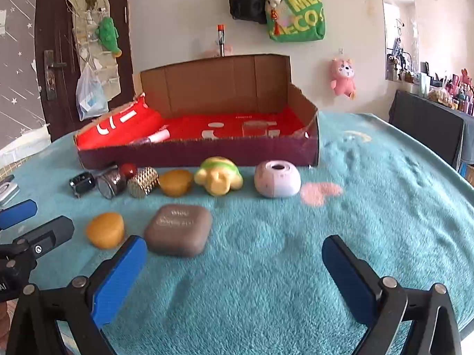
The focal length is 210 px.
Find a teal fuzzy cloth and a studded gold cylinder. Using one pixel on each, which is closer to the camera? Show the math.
Teal fuzzy cloth: at (257, 310), depth ≈ 10.5 cm
Studded gold cylinder: at (143, 183), depth ≈ 21.0 cm
Comparison: 10.5 < 21.0
Answer: teal fuzzy cloth
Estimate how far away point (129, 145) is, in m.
0.248
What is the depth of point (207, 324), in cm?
9.9
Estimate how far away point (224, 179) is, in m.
0.194
